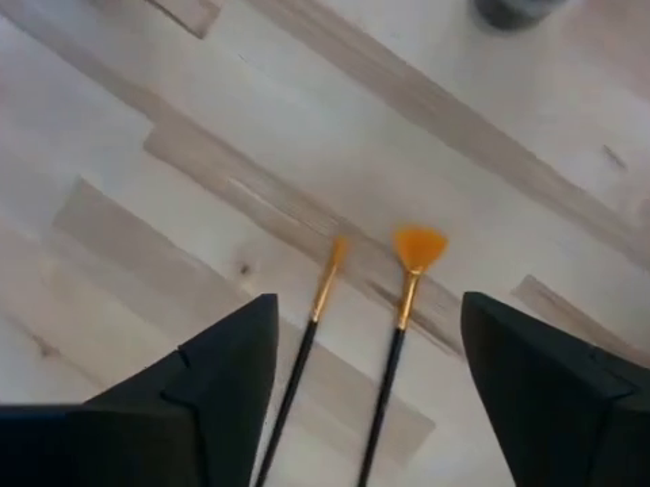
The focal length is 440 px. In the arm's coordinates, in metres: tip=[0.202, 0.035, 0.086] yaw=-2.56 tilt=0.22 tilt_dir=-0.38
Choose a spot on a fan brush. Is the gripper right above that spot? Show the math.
Fan brush: pixel (406, 295)
Going straight down, the gripper lands at: (388, 241)
Offset right in the image ~ 0.009 m
Offset up in the image ~ -0.026 m
Image right, in the arm's axes = (cos(yaw), sin(yaw)) = (cos(-2.56), sin(-2.56)) = (-0.836, -0.549)
Image up, in the arm's axes = (-sin(yaw), cos(yaw)) = (0.549, -0.836)
Move = offset right * image right + offset up * image up = 0.009 * (-0.836, -0.549) + (-0.026) * (0.549, -0.836) = (-0.022, 0.017) m
Goal = tip + move = (0.202, 0.035) + (-0.022, 0.017) = (0.180, 0.052) m
Distance to move = sqrt((-0.022)**2 + 0.017**2) = 0.028 m
Lined up (within 0.02 m)? 0.028 >= 0.02, so no
